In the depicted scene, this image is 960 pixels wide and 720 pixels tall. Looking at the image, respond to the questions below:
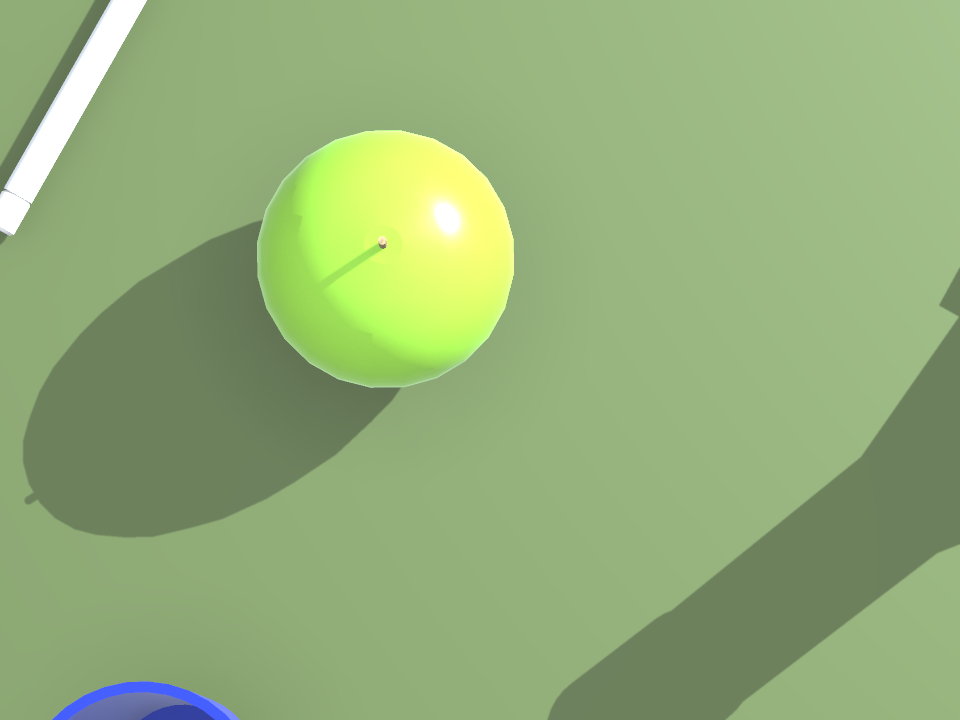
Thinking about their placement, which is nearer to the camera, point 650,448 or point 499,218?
point 499,218

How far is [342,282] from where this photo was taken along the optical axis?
0.73 meters

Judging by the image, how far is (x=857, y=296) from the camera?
80.1 centimetres

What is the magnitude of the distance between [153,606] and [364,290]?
13.9 cm

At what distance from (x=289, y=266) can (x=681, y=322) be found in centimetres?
14.1

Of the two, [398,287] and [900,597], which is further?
[900,597]

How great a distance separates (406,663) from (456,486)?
0.196 ft

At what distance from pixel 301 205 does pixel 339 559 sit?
0.12 m

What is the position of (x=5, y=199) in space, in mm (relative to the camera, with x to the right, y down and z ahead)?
(-154, -52, 789)

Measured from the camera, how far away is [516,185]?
802mm

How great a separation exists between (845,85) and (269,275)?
20.7 centimetres

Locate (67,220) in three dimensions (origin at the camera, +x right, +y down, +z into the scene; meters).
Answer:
(-0.136, -0.046, 0.799)

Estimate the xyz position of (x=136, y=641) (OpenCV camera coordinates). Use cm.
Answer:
(-11.1, 9.1, 78.8)

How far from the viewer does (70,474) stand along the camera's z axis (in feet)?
2.60

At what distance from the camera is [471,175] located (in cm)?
74.6

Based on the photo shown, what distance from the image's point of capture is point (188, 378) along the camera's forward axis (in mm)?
795

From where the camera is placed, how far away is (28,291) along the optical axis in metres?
0.80

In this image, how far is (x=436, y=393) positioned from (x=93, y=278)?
119mm

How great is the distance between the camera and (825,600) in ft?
2.60

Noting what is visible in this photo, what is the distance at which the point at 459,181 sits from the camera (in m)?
0.74

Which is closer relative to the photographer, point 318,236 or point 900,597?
point 318,236
